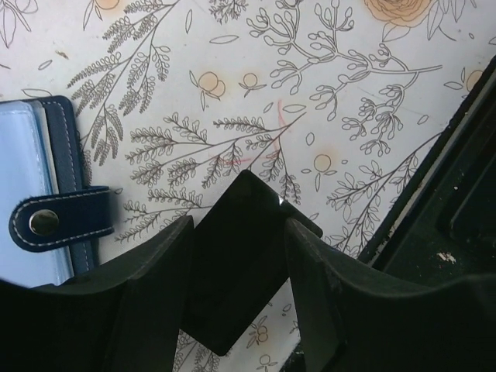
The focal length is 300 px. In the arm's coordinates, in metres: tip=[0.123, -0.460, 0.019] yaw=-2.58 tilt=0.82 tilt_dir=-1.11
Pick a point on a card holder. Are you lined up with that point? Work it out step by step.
Card holder: at (57, 215)
Where the gripper would land if lowered straight down: (237, 224)
Offset right in the picture ≈ -0.074 m
Offset up in the picture ≈ 0.009 m
Picture right, in the arm's axes = (cos(yaw), sin(yaw)) = (cos(-2.58), sin(-2.58)) = (-0.846, -0.533)
Picture up, in the arm's axes = (-sin(yaw), cos(yaw)) = (0.533, -0.846)
Move = offset right × picture right + offset up × picture up = -0.074 × (-0.846, -0.533) + 0.009 × (0.533, -0.846) = (0.067, 0.032) m
New position = tip + move = (0.123, -0.460) + (0.067, 0.032) = (0.190, -0.428) m
Length of the move = √(0.067² + 0.032²) = 0.074 m
Lined up (within 0.02 m)? 0.074 ≥ 0.02, so no
